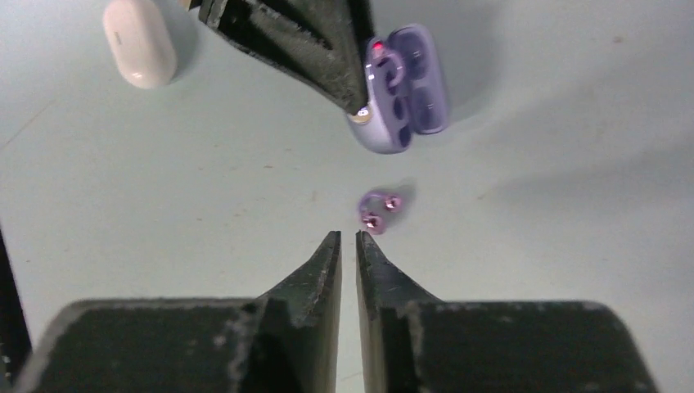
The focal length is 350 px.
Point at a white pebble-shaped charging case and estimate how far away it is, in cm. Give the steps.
Location: (141, 44)
Endpoints: (112, 51), (168, 32)
Apparent span = √((168 - 112)² + (51 - 32)²) = 59 px
True span ≈ 3.9 cm
Distance = focal length · true span / apparent span = 350 · 3.9 / 59 = 23.1 cm
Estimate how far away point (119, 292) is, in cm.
25.5
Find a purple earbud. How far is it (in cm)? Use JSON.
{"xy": [371, 220], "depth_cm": 23.0}
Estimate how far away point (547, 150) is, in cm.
21.7
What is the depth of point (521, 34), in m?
0.222
